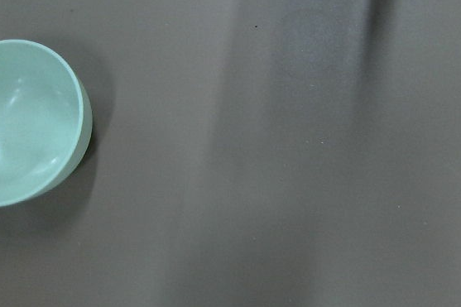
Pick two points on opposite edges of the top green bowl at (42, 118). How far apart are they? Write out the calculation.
Physical span ~ 12.1 cm
Opposite edges: (41, 45), (41, 193)
Span in pixels = 193 - 45 = 148 px
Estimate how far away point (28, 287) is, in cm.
33.1
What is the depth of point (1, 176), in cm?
33.6
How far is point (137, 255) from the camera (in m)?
0.329
